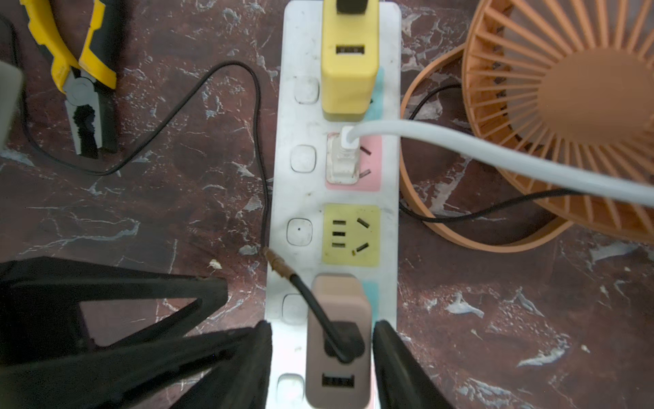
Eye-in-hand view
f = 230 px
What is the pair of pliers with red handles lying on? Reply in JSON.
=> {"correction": "The pliers' handles are yellow and black, not red", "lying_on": "a dark brownish surface with pale marbled patches"}
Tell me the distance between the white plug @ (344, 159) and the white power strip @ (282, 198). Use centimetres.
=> About 4.6 cm.
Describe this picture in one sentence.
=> A dark gripper reaches over a white power strip with adapters and a plug in it, on a brownish marbled surface with pliers and an orange slatted round object nearby.
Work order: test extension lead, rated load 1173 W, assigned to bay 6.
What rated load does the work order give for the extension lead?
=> 1173 W
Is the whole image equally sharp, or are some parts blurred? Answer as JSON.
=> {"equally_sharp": false, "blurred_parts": "some things close to the camera, such as the dark gripper parts"}
